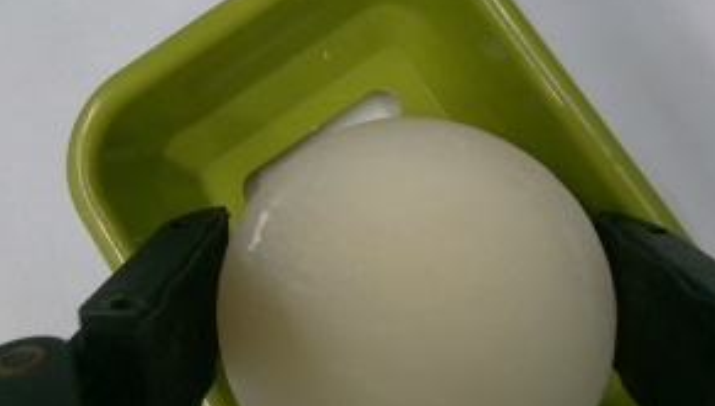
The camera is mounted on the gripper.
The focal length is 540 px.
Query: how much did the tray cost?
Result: Can't tell from a photo.
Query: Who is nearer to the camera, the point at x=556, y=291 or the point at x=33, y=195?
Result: point at x=556, y=291
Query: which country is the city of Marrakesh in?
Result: Morocco
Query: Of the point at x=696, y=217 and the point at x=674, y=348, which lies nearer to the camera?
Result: point at x=674, y=348
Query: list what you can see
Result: A smooth, rounded off-white object between two dark gripper fingers, over a green tray on a pale surface.
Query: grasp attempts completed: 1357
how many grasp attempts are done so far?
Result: 1357 grasp attempts
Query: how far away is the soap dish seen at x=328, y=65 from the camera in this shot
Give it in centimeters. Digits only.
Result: 12.8
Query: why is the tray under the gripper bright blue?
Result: It's green, not blue.
